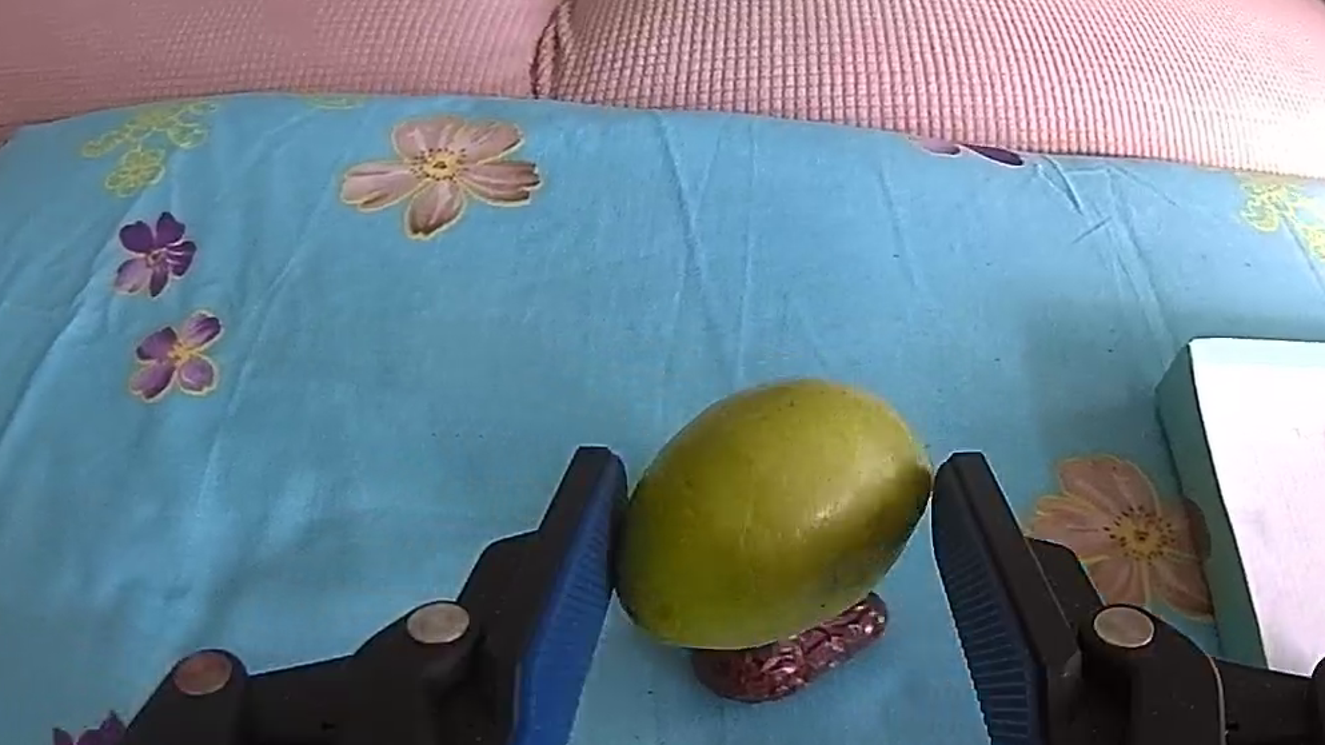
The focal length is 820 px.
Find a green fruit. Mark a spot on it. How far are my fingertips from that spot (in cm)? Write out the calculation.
Where the fingertips would meet: pixel (769, 466), depth ≈ 13.1 cm
Green fruit: pixel (790, 494), depth ≈ 10.4 cm
Ahead = object depth − fingertip depth = 10.4 − 13.1 = -2.7 cm
Right of the fingertips ≈ 0.3 cm
Down from the fingertips ≈ -0.3 cm
Straight-line distance = √(ahead² + right² + down²) = √((-2.7)² + 0.3² + (-0.3)²) = 2.7 cm
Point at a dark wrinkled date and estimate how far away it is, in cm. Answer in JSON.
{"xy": [774, 669], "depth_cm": 18.8}
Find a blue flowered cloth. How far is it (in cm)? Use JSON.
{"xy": [219, 374], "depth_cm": 24.4}
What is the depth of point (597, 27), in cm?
48.4
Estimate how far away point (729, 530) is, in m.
0.102
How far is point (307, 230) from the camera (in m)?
0.298
